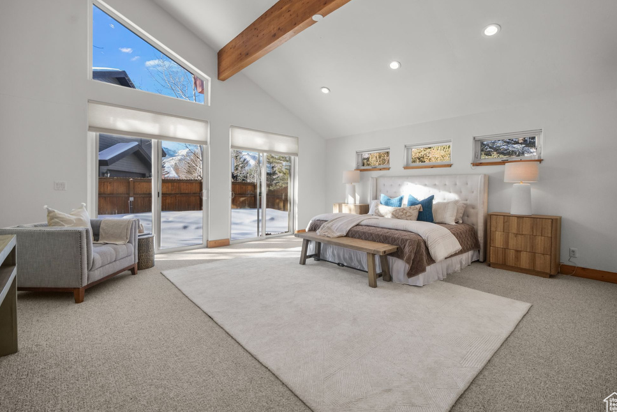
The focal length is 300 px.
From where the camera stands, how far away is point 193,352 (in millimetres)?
1966

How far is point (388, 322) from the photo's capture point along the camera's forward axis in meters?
2.41

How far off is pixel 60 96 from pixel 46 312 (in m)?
2.69

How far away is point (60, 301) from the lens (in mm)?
2792

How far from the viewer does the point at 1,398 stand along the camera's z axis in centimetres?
151

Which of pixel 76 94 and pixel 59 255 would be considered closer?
pixel 59 255

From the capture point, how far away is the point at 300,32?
12.5 feet

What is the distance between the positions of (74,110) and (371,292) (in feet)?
14.0

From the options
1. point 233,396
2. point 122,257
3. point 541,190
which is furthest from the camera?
point 541,190

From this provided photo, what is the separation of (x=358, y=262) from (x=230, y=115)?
348cm

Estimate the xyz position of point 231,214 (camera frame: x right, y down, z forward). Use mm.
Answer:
(-1446, 153, 5579)

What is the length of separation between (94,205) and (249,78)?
11.2 ft

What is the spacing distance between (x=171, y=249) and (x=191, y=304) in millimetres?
2409

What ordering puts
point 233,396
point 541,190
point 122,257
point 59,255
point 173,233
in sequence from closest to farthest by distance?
point 233,396
point 59,255
point 122,257
point 541,190
point 173,233

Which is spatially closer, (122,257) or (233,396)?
(233,396)

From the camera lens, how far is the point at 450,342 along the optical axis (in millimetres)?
2113

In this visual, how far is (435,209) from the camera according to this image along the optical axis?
15.3 ft

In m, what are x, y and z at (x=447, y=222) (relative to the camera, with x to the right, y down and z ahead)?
(2.06, 0.24, 4.46)

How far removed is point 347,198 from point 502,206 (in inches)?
116

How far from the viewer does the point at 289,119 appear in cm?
637

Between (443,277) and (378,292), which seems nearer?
(378,292)

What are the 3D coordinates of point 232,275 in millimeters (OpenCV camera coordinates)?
(-915, 835, 3602)

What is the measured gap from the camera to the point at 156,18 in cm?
452
